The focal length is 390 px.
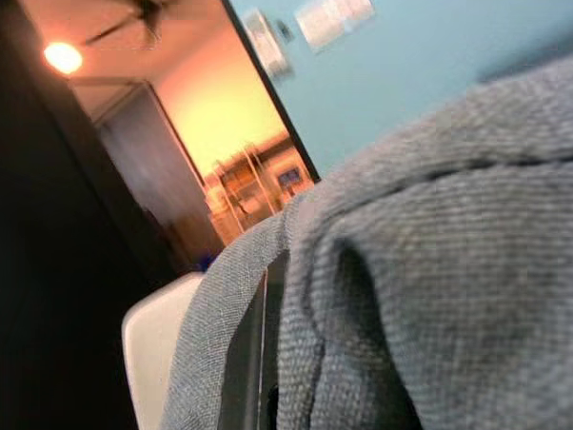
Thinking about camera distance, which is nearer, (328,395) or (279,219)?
(328,395)

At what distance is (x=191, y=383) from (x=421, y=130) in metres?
0.091

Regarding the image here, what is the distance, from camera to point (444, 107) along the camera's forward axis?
0.064 m

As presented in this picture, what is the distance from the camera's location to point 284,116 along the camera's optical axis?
103.9cm

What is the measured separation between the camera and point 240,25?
3.280ft

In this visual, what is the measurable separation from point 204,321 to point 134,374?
0.877 m

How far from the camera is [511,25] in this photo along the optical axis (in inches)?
32.72

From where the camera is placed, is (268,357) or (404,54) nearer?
(268,357)

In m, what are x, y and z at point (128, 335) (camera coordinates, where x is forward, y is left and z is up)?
(0.903, 0.372, -0.283)

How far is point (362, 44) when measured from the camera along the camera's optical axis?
920 mm

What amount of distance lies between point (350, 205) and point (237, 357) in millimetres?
36

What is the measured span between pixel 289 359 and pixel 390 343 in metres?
0.016

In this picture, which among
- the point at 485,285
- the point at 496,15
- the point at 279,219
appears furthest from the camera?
the point at 496,15

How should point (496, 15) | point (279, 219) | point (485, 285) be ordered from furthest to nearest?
point (496, 15) → point (279, 219) → point (485, 285)

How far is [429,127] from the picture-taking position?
0.061 metres

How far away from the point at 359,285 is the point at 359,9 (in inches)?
39.14

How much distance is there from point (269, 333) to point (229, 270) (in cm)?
5.2

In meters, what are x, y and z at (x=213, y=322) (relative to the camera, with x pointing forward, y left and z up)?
(0.113, 0.021, -0.031)

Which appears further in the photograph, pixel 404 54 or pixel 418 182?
pixel 404 54

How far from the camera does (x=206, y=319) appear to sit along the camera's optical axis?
11.5cm

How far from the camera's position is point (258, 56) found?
40.03 inches

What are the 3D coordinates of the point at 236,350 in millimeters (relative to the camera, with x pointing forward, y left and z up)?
(74, 10, -26)

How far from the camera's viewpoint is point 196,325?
116 mm
